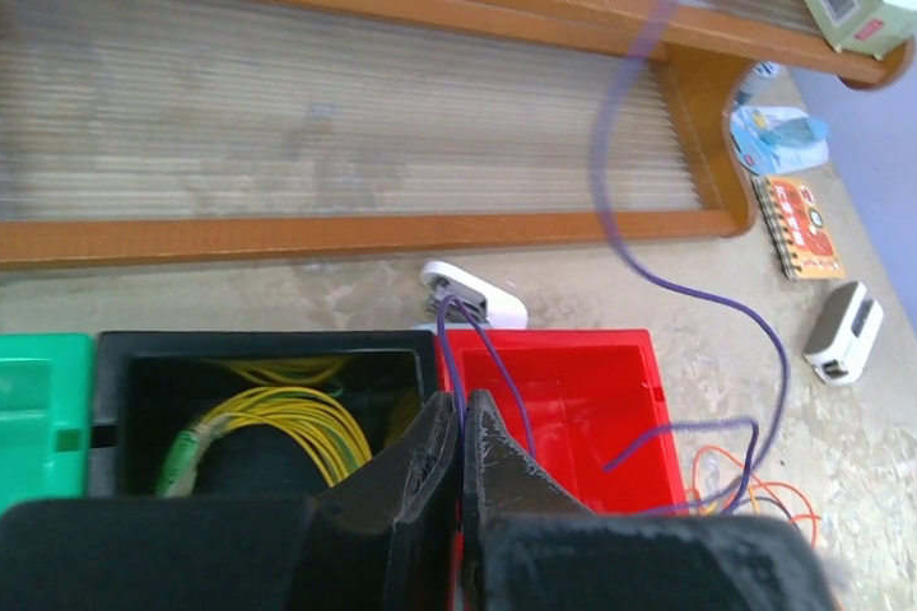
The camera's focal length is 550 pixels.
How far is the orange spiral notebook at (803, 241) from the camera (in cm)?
53.0
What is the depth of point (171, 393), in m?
0.220
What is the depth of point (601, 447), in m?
0.310
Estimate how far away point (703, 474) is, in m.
0.374
